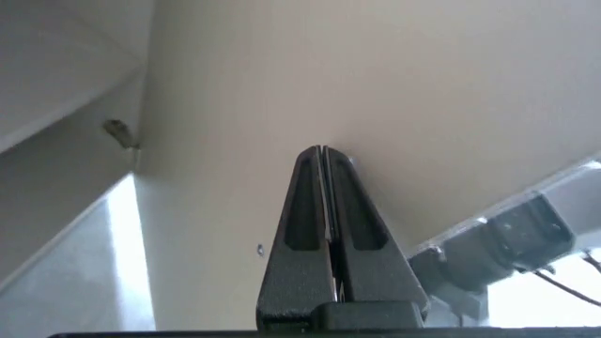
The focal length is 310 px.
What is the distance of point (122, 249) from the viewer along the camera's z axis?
68.4 cm

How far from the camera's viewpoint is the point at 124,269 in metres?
0.685

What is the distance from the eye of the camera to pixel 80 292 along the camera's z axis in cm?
62.2

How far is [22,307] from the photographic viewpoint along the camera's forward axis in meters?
0.561

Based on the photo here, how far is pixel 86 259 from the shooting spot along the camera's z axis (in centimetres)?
65.4

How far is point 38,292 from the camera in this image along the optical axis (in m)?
0.583

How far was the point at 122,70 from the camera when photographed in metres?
0.442
